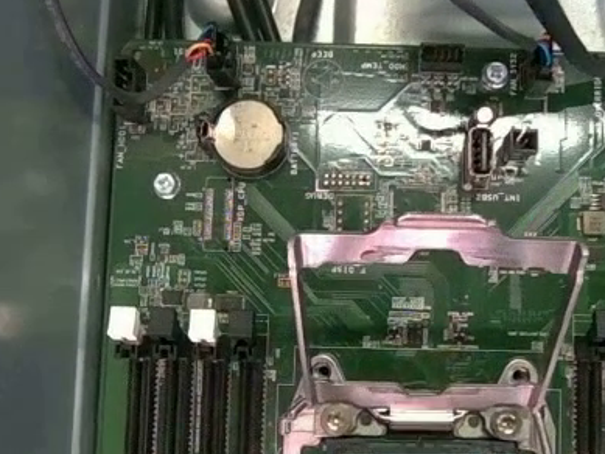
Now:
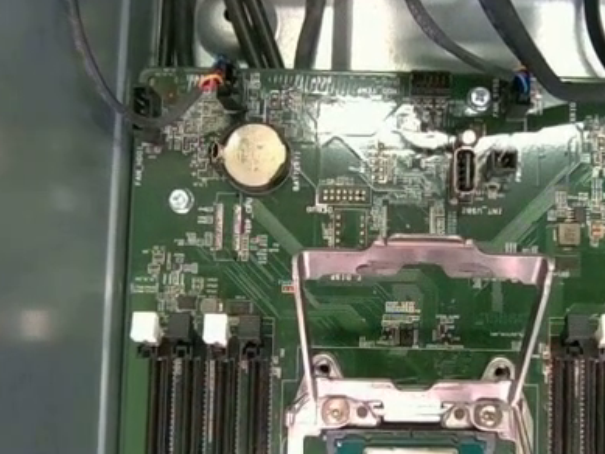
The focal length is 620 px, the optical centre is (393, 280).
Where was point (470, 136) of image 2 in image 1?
[487, 113]
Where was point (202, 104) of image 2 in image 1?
[191, 80]
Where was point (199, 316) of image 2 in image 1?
[186, 312]
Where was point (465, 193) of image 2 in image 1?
[481, 176]
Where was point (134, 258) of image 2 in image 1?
[114, 249]
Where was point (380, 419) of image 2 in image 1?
[386, 427]
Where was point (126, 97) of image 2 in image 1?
[107, 69]
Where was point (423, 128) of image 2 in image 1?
[434, 107]
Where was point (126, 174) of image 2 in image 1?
[107, 156]
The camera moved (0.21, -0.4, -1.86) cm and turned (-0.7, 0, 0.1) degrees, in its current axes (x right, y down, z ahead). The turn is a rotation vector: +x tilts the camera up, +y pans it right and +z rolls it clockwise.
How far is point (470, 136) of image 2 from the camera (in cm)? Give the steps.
Same point in image 1: (487, 113)
Lens distortion: small
Without the rotation = (487, 113) rotated by (0.7, 0, -0.1) degrees = (487, 105)
Parallax in y = 105 - 136 = -31 px
Pixels from centre = 105 - 280 = -175 px
Depth = (focal length · move down - pixels from centre · move ahead) / parallax = (620 · (-0.4) - (-175) · (-1.86)) / (-31) = (-248 - 325.5) / (-31) = -573.5 / (-31) = 18.5 cm
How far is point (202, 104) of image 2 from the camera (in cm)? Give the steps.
Same point in image 1: (191, 80)
Lens distortion: small
Without the rotation = (191, 80) rotated by (0.7, 0, -0.1) degrees = (190, 72)
Parallax in y = 72 - 104 = -32 px
Pixels from centre = 72 - 280 = -208 px
Depth = (focal length · move down - pixels from centre · move ahead) / parallax = (620 · (-0.4) - (-208) · (-1.86)) / (-32) = (-248 - 386.88) / (-32) = -634.88 / (-32) = 19.8 cm
